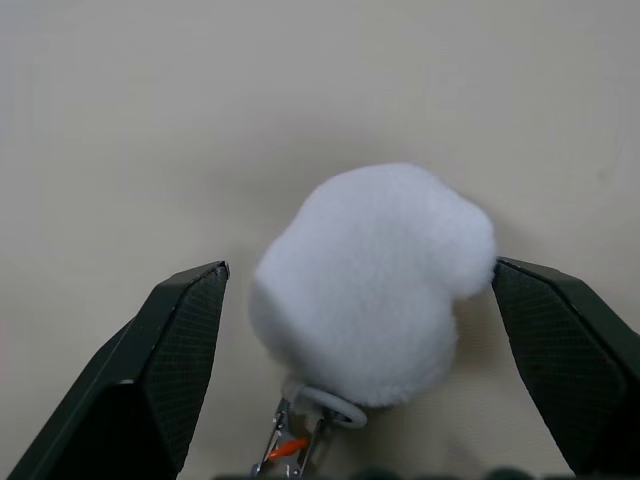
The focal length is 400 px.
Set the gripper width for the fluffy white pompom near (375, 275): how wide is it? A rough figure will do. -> 46 mm.
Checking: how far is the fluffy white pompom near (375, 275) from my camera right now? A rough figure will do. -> 95 mm.
